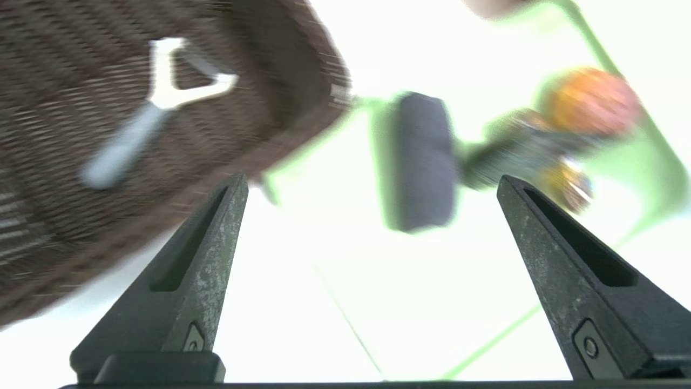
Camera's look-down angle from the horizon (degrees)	80
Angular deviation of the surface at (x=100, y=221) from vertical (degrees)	87
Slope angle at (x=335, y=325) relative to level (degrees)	0
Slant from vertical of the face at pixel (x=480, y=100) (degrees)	90
